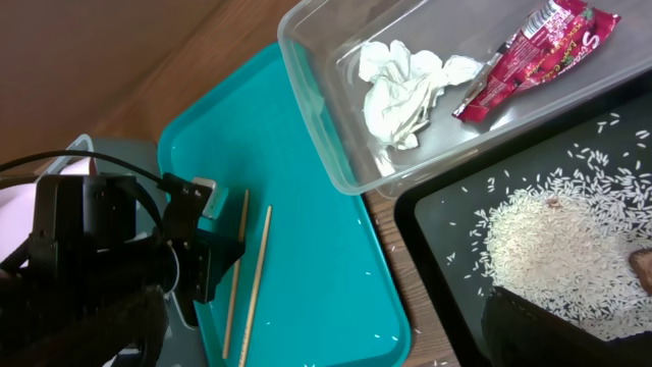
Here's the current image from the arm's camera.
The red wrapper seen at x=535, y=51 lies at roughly 282 millimetres from the camera.
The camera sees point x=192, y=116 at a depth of 509 millimetres.
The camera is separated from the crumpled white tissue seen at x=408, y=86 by 326 millimetres.
